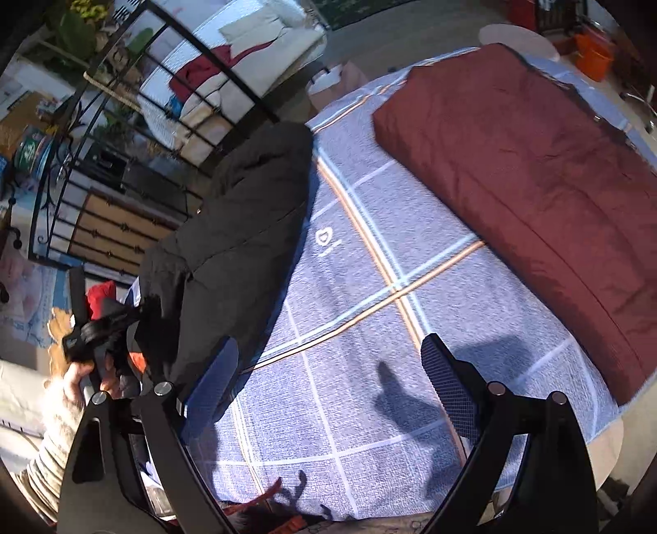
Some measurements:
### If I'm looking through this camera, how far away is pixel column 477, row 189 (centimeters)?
22.1 cm

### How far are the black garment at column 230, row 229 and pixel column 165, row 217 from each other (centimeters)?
94.3 cm

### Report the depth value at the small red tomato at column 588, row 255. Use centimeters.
can't see any small red tomato

